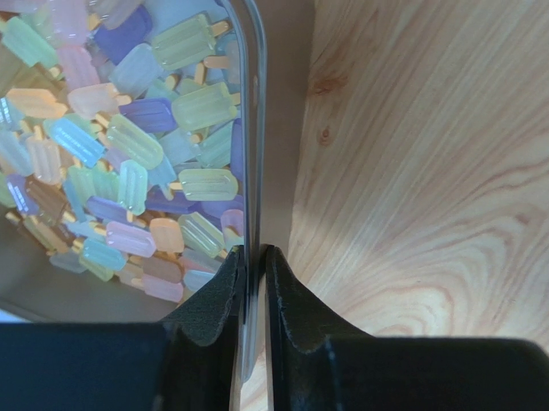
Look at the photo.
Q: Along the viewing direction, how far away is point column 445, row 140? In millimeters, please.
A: Close to 126 mm.
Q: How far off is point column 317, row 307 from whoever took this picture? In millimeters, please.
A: I'd say 85 mm.
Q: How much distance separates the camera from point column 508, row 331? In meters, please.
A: About 0.147 m from the camera.
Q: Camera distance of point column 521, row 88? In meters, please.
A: It's 0.108 m away.
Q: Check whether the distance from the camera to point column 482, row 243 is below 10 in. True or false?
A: True
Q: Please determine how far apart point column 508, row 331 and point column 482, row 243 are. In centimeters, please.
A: About 4.1 cm, straight-line.
